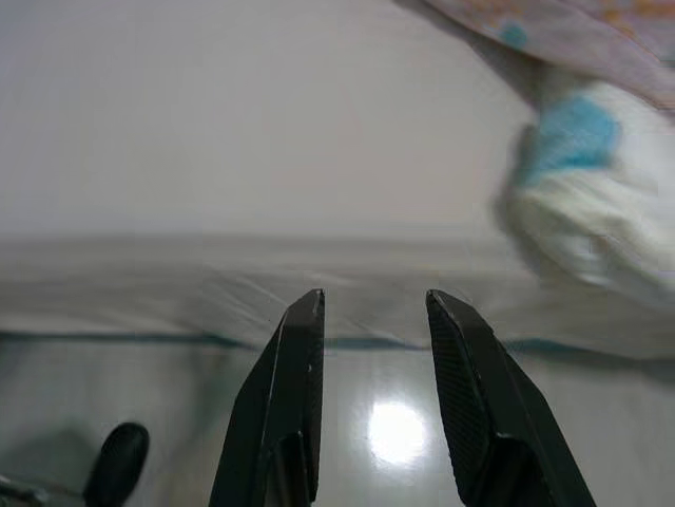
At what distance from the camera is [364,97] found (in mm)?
389

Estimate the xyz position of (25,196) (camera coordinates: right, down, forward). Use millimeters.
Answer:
(-271, -43, 371)

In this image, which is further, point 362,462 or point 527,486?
point 362,462

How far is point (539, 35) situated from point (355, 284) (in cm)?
25.4

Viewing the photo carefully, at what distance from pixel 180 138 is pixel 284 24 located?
0.507 ft

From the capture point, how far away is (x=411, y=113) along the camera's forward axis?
0.382 metres

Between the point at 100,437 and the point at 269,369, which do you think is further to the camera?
the point at 100,437

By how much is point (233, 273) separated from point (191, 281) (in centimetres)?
4.5

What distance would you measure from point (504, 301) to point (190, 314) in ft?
1.035

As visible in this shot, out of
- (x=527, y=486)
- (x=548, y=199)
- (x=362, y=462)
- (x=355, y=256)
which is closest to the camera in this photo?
(x=527, y=486)

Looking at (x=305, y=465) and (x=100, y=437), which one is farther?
(x=100, y=437)

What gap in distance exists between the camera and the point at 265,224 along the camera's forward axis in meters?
0.356

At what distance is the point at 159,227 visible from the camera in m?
0.359

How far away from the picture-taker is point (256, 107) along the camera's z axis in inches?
15.39

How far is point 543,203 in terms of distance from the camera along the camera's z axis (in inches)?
12.24

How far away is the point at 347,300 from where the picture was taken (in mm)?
406

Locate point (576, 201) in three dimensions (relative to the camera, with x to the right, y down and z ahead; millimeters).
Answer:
(163, -31, 292)

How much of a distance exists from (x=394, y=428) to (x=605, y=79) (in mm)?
581

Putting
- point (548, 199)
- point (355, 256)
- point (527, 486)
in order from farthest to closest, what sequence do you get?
point (355, 256) → point (548, 199) → point (527, 486)

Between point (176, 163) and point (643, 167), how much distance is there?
357mm

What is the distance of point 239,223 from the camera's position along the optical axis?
357 mm

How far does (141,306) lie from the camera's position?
0.445m

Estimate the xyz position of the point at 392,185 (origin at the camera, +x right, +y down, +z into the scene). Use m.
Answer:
(0.047, -0.052, 0.362)
